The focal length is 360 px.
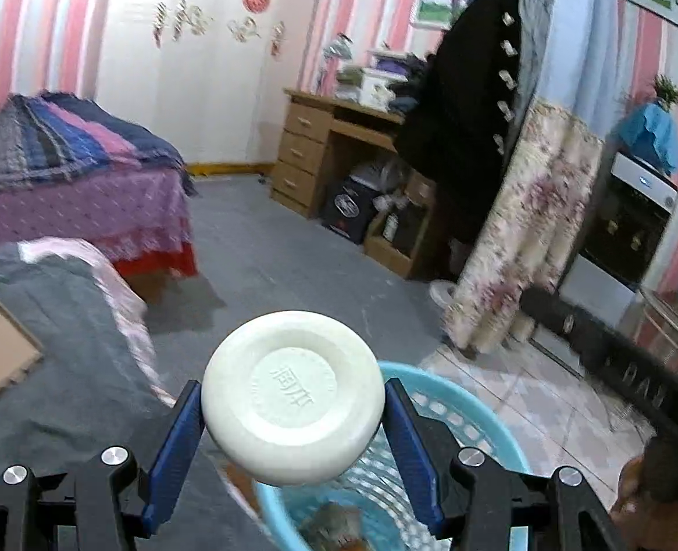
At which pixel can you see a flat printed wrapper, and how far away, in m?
(345, 544), 0.337 m

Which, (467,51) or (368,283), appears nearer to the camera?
(467,51)

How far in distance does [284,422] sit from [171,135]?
2.46m

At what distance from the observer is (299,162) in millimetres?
2093

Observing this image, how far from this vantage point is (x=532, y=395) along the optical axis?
3.996 ft

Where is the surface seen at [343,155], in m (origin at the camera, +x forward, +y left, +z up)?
(2.030, -0.041, 0.702)

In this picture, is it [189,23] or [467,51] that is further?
[189,23]

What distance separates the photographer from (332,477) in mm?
92

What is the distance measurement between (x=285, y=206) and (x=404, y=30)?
1.48m

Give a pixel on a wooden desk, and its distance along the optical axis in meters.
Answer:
(327, 143), 1.931 meters

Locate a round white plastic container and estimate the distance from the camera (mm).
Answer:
(292, 397), 101 mm

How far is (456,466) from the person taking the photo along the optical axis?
2.79 inches

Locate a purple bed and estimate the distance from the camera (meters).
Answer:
(1,185), 0.537 meters

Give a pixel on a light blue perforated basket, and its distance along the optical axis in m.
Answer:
[478,434], 0.328 m

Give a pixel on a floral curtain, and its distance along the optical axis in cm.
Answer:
(524, 218), 104.8 cm

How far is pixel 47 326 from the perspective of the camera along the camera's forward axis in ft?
0.82

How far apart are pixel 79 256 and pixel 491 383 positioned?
1316 mm

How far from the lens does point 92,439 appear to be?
0.19 meters

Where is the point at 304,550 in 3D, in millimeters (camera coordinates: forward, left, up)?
(169, 15, -165)

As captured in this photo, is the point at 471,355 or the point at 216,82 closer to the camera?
the point at 471,355

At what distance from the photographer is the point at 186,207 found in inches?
37.11

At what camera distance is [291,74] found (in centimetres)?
250.8

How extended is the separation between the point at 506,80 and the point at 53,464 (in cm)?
155.3
